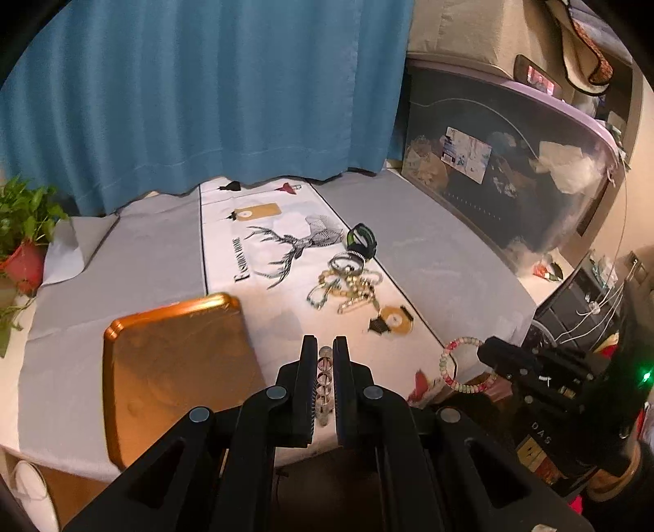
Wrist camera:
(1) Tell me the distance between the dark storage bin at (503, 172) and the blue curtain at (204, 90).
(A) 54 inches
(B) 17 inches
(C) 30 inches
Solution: C
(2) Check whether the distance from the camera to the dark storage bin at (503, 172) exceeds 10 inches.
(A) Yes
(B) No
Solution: A
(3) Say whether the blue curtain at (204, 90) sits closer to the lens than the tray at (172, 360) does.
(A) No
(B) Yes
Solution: A
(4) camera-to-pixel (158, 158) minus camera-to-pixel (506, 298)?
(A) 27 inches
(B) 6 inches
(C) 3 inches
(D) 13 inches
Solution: C
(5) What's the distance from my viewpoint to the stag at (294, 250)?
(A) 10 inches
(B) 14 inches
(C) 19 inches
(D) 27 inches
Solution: C
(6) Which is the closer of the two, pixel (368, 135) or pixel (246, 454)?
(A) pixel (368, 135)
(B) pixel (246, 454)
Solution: B
